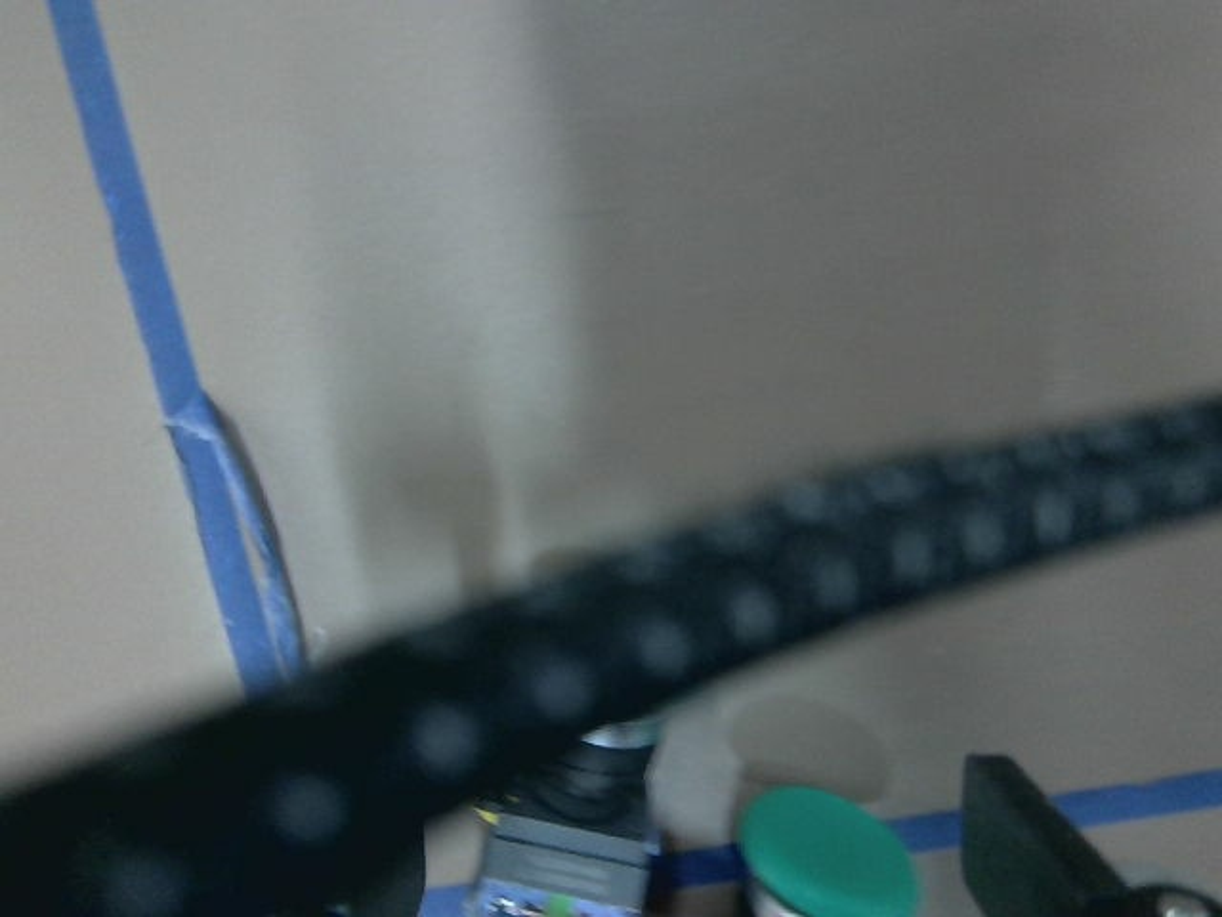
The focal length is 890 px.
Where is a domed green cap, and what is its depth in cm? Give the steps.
Position in the image: (821, 854)
Edges: (743, 852), (905, 852)
Size in pixels = 905 - 743 = 162 px
True size: about 3.6 cm
Distance from the camera = focal length * true size / size in pixels = 890 * 3.6 / 162 = 19.8 cm
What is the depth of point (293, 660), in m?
0.206
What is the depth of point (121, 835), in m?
0.139
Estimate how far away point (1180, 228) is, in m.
0.185
